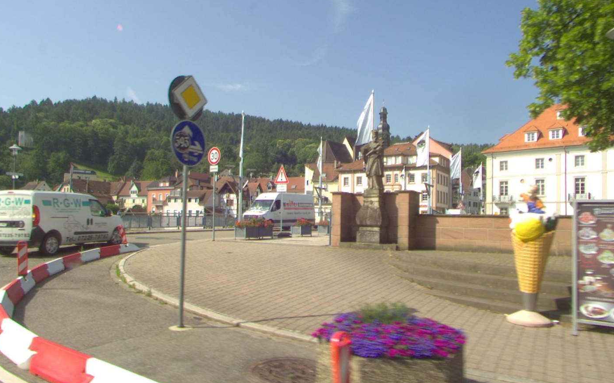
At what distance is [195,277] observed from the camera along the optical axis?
8.68 m

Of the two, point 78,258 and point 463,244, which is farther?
point 463,244

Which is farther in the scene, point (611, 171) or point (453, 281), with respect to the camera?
point (611, 171)

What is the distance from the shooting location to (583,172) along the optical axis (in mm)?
54948

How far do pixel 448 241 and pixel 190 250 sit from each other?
7363 millimetres

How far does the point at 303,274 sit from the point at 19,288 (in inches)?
202

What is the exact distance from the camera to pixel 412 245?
12201 millimetres

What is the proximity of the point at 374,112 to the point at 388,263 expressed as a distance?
726 inches

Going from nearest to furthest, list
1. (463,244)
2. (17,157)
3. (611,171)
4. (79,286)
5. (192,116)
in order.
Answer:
(192,116) → (79,286) → (463,244) → (17,157) → (611,171)

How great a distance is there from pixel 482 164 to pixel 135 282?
5800cm

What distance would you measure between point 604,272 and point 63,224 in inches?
515

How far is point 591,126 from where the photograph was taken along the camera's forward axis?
10599mm

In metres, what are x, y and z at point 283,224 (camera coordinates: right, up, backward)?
(-1.64, -2.22, -29.81)

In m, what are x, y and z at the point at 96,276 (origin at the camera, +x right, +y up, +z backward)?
(-4.52, -1.75, -9.04)

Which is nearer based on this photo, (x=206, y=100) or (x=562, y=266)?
(x=206, y=100)

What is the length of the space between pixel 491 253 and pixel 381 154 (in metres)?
4.00

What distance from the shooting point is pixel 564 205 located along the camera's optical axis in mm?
56047

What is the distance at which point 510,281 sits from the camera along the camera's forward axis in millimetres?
7533

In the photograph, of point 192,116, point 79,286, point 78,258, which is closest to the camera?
point 192,116

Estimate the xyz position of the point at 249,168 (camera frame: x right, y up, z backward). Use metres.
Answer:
(-4.57, 1.71, -33.90)

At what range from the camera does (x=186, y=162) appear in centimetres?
567

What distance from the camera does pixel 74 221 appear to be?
1304 cm

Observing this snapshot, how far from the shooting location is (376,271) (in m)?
9.65
